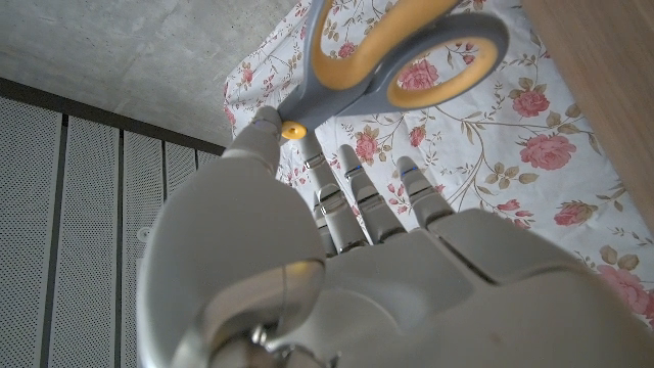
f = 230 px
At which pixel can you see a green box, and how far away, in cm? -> Not in frame
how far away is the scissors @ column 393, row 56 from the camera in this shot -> 9.4 cm
